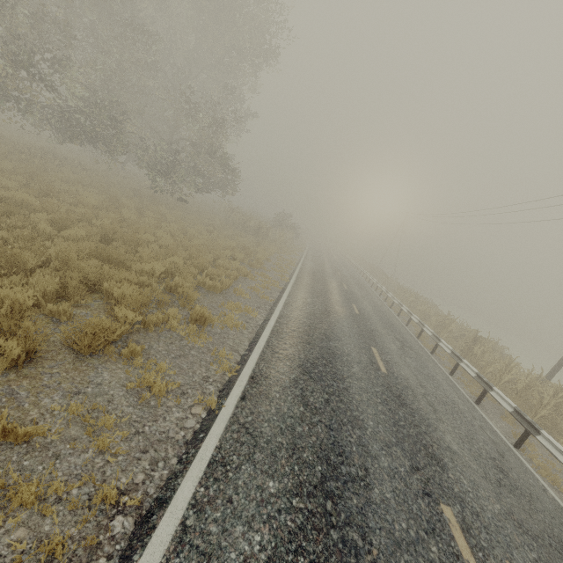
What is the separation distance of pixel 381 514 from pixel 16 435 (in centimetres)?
439

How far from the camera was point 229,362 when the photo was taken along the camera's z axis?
5531mm

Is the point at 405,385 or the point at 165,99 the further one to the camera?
the point at 165,99

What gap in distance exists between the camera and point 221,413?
4301 mm

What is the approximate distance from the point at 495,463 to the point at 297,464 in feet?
17.4

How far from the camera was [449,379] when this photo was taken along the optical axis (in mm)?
10688

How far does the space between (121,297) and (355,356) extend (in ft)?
21.3

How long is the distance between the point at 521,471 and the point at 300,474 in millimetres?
6181

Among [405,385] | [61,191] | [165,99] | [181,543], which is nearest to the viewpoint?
[181,543]

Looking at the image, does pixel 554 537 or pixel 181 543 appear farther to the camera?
pixel 554 537

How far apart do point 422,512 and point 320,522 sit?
1778 millimetres

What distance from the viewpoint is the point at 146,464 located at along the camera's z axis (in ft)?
10.8

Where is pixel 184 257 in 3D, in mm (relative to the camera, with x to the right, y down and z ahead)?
(-3734, -929, 10812)

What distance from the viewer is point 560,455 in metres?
6.62

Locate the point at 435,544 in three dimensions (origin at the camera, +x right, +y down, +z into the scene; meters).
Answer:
(1.98, 3.37, 3.61)

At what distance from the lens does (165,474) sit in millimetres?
3244

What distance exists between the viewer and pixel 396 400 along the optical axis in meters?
6.90

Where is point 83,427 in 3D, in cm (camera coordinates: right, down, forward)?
(-238, 176, 338)

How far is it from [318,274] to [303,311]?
32.9ft

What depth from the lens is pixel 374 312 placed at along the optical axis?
16047 mm

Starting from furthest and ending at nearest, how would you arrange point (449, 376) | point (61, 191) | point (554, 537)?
point (61, 191) → point (449, 376) → point (554, 537)

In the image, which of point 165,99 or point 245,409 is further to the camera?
point 165,99

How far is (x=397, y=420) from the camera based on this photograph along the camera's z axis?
607cm
